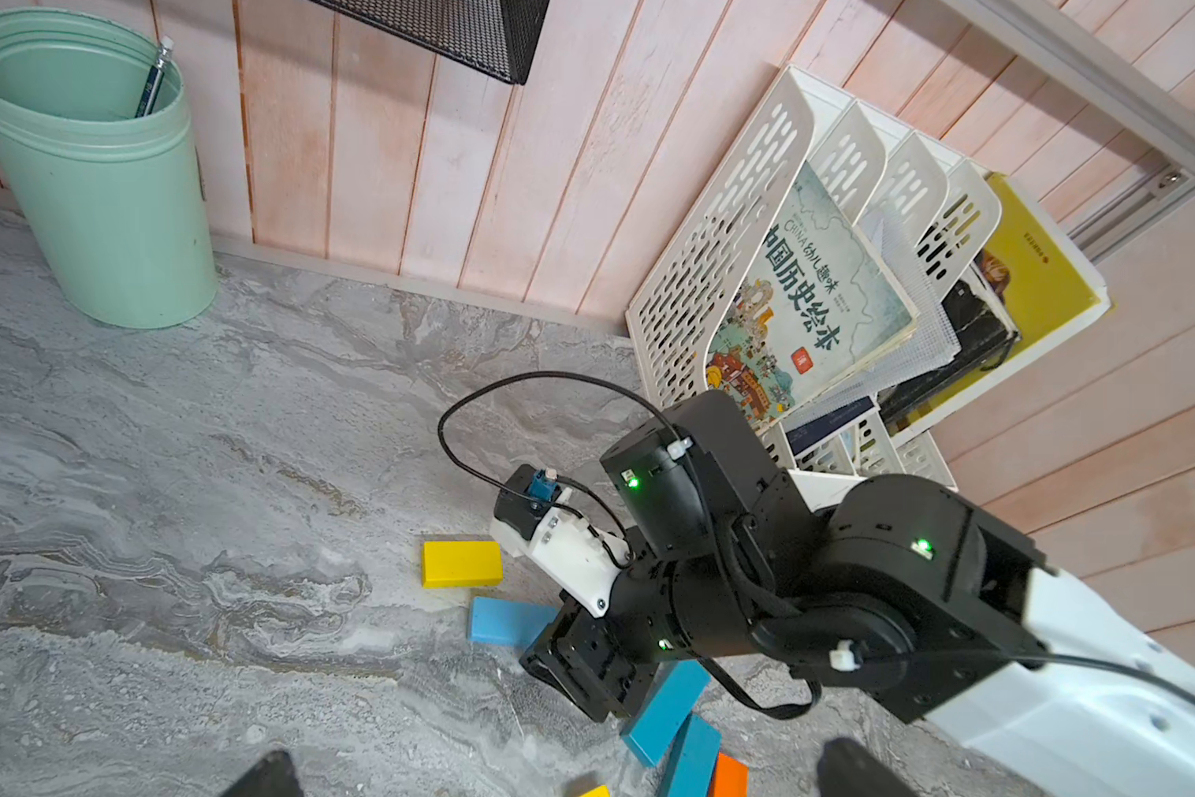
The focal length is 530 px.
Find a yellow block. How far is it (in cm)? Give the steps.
Pixel: (456, 563)
Edge pixels: (422, 564), (501, 564)
Size in the image = 501 - 422 = 79 px
Physical size: about 5.9 cm
Depth = focal length * physical size / size in the image = 530 * 5.9 / 79 = 39.6 cm
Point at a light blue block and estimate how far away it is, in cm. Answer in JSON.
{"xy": [503, 622], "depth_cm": 39.3}
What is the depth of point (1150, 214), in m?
0.586
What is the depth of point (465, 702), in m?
0.373
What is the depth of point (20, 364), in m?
0.369
